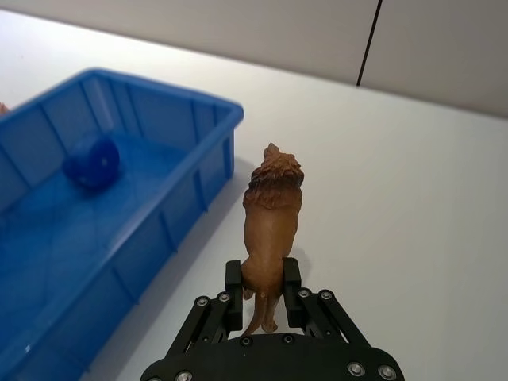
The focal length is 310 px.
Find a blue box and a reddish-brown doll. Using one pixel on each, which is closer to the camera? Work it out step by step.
Blue box: at (163, 89), depth ~ 29.1 cm
Reddish-brown doll: at (274, 202), depth ~ 17.1 cm
Comparison: 17.1 < 29.1
Answer: reddish-brown doll
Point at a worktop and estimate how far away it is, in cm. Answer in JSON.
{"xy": [413, 199], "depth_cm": 29.6}
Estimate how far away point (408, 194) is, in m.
0.301
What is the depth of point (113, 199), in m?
0.287
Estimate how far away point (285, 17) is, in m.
0.434
